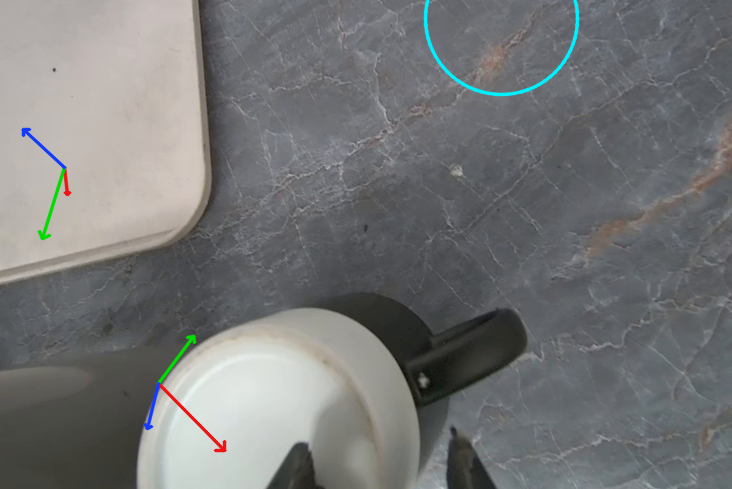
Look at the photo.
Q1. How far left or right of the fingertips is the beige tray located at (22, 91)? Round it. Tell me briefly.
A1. 24 centimetres to the left, approximately.

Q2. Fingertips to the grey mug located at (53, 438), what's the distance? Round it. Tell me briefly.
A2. Around 12 centimetres to the grey mug located at (53, 438).

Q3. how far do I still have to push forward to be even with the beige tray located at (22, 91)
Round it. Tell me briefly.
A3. 21 centimetres more.

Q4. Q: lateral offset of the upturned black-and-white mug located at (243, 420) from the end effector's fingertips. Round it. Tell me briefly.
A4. Close to 3 centimetres to the left.

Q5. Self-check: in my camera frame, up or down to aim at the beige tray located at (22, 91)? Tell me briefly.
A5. Move up in the image.

